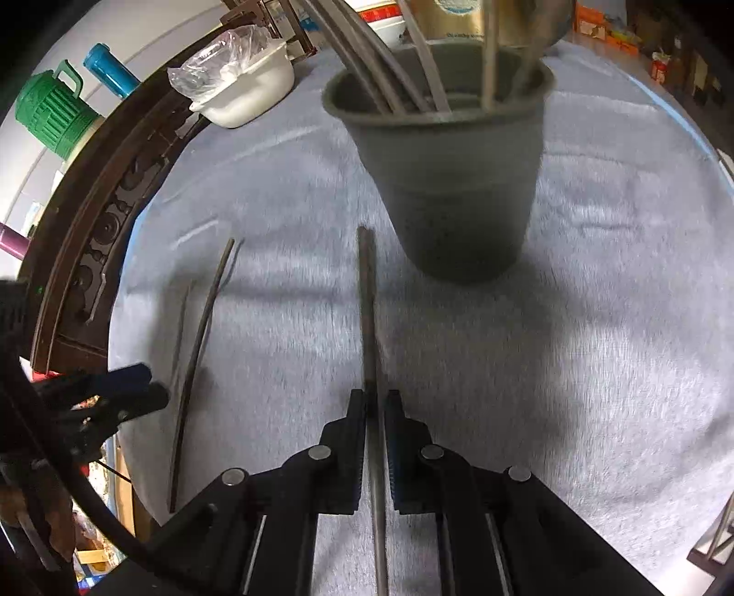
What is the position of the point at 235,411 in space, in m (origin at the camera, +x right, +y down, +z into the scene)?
(-0.091, 0.058, 0.166)

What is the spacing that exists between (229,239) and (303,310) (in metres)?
0.121

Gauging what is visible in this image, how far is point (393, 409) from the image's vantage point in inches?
4.60

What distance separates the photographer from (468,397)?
12.4cm

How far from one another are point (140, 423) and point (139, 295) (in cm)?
16.3

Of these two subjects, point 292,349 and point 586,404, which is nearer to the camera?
point 586,404

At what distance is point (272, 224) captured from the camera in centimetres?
20.6

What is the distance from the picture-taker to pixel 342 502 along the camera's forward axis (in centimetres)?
6.8

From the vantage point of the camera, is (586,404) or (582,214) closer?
(586,404)

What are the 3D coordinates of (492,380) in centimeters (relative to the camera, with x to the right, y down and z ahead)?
(5.7, 2.7, 12.3)

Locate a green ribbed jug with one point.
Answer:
(50, 114)

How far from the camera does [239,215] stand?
0.229 metres

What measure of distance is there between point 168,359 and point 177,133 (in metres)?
0.516

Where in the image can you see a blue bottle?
(109, 68)

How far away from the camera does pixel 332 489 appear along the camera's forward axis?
0.072 metres

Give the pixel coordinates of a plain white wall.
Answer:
(152, 27)

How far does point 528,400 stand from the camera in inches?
4.50

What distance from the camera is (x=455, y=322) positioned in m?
0.137

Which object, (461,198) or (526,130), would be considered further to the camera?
(461,198)

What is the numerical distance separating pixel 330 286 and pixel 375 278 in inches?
1.12
